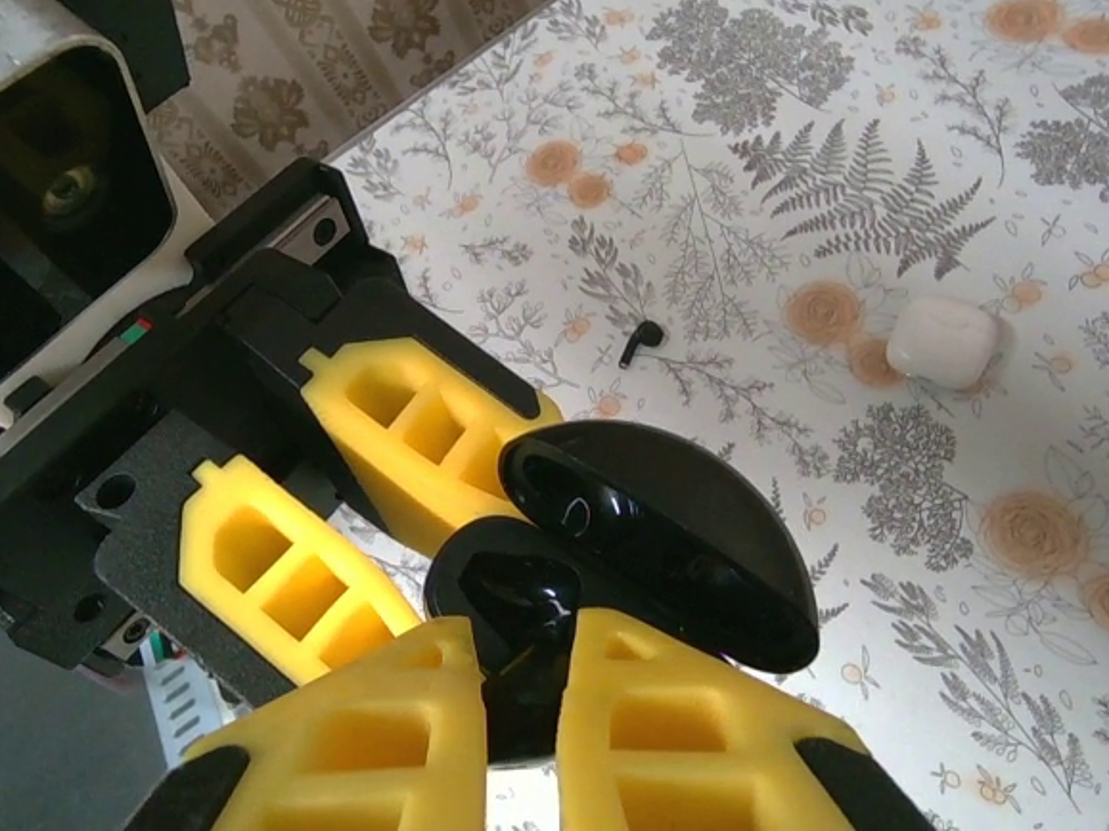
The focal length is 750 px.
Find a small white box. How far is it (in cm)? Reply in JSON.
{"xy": [945, 341], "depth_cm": 37.0}
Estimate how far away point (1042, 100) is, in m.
0.43
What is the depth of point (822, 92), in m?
0.48
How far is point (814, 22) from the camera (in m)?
0.51
